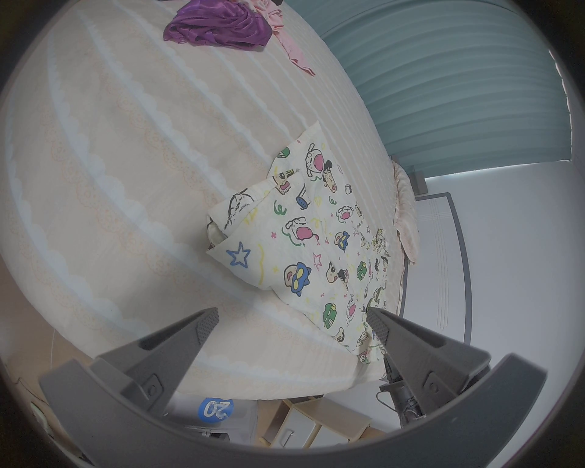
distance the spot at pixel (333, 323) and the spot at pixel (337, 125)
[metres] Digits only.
0.49
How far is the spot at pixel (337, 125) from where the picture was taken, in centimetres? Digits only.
39
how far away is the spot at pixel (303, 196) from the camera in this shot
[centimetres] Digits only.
20
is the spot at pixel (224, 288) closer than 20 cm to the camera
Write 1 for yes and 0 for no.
1
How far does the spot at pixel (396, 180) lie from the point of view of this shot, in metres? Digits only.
1.01
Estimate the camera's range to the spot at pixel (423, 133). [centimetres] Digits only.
100
